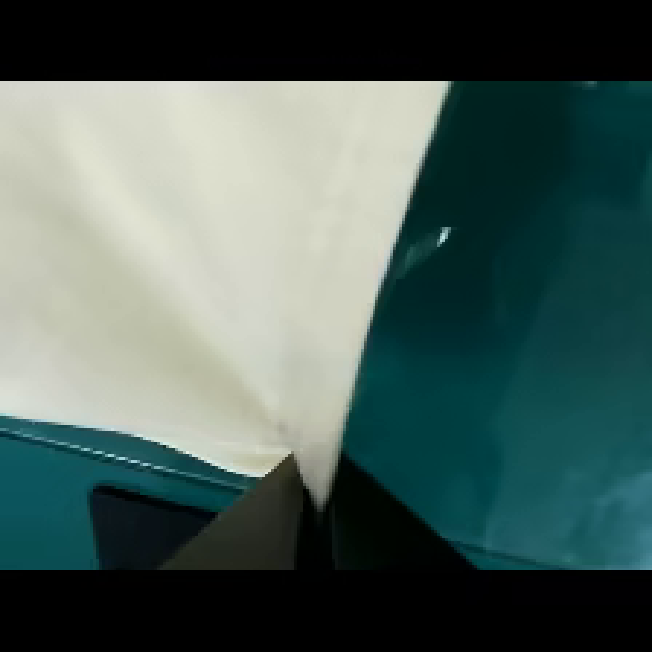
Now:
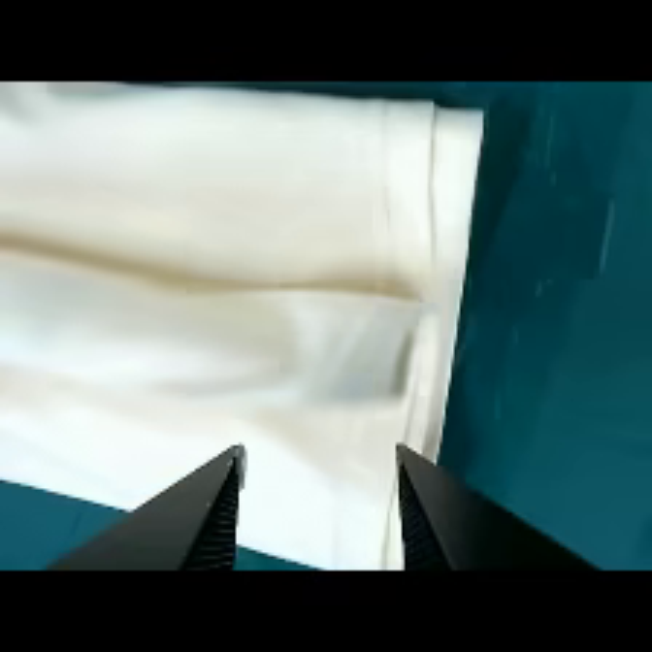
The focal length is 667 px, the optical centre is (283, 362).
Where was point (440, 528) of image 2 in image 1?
on the gripper
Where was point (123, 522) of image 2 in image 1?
on the gripper
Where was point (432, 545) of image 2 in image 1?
on the gripper
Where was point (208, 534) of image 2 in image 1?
on the gripper
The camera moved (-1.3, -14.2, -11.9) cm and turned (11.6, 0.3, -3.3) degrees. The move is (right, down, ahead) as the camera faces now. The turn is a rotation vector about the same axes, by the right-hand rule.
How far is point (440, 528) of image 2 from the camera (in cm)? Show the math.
Same point in image 1: it moves with the camera, so can't triangulate
Estimated depth ≈ 12.3 cm
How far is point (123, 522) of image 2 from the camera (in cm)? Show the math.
Same point in image 1: it moves with the camera, so can't triangulate
Estimated depth ≈ 12.3 cm
